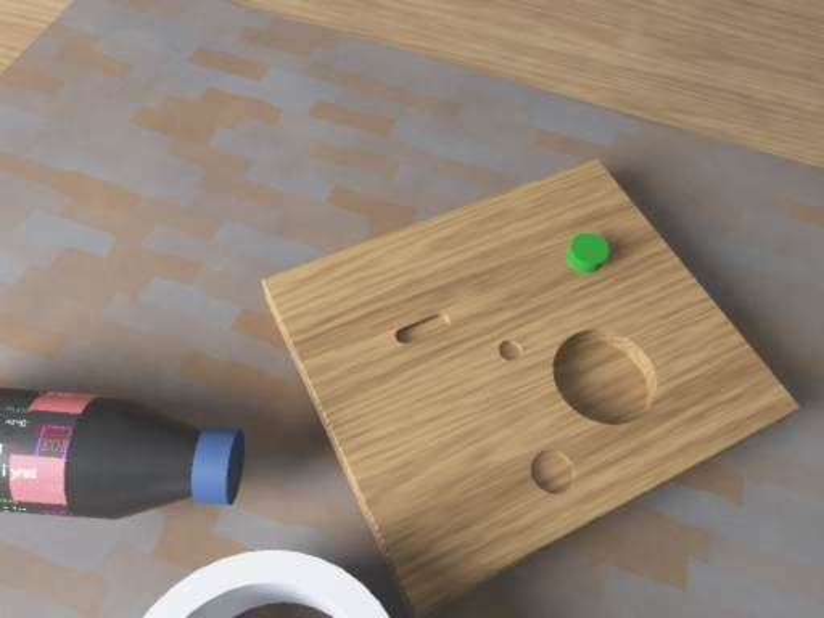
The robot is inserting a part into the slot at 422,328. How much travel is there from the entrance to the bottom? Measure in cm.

0.5

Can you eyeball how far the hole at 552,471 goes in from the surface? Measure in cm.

0.4

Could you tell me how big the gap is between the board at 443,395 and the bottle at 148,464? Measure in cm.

3.3

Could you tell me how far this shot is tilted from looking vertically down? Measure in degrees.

31

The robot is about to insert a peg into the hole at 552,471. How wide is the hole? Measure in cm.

1.9

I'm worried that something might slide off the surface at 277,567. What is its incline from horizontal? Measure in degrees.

0

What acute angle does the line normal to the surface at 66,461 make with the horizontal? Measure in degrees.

67

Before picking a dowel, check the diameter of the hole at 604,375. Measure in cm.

4.7

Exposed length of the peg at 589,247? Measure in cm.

0.8

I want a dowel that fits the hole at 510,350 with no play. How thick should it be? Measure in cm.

1.1

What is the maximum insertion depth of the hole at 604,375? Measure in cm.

1.1

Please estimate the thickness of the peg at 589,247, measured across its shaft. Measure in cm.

1.9

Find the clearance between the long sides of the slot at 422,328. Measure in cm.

0.8

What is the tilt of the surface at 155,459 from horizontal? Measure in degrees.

26

